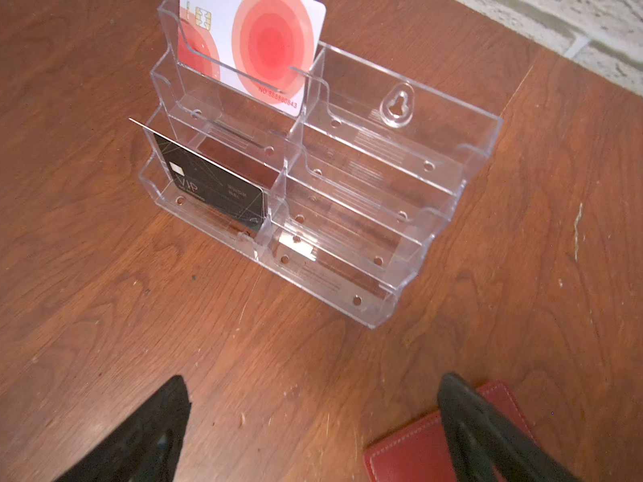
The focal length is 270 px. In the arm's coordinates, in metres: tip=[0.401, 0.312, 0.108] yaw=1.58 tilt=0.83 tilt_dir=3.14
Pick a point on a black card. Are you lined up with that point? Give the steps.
Black card: pixel (214, 187)
Spot straight below the gripper: (308, 367)
Error right in the picture ≈ -0.068 m
Error up in the picture ≈ 0.115 m
Picture right, in the arm's axes = (cos(yaw), sin(yaw)) = (cos(1.58), sin(1.58)) = (-0.009, 1.000)
Picture up, in the arm's axes = (-sin(yaw), cos(yaw)) = (-1.000, -0.009)
Move = error right × picture right + error up × picture up = -0.068 × (-0.009, 1.000) + 0.115 × (-1.000, -0.009) = (-0.114, -0.069) m
New position = tip + move = (0.401, 0.312) + (-0.114, -0.069) = (0.287, 0.243) m
Distance to move = √((-0.114)² + (-0.069)²) = 0.133 m
Lined up (within 0.02 m)? 0.133 ≥ 0.02, so no
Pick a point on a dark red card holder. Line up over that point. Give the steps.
Dark red card holder: pixel (414, 450)
Spot straight below the gripper: (308, 367)
Error right in the picture ≈ 0.065 m
Error up in the picture ≈ -0.043 m
Picture right, in the arm's axes = (cos(yaw), sin(yaw)) = (cos(1.58), sin(1.58)) = (-0.009, 1.000)
Picture up, in the arm's axes = (-sin(yaw), cos(yaw)) = (-1.000, -0.009)
Move = error right × picture right + error up × picture up = 0.065 × (-0.009, 1.000) + (-0.043) × (-1.000, -0.009) = (0.042, 0.065) m
New position = tip + move = (0.401, 0.312) + (0.042, 0.065) = (0.443, 0.377) m
Distance to move = √(0.042² + 0.065²) = 0.077 m
Lined up before moving (within 0.02 m)? 0.077 ≥ 0.02, so no
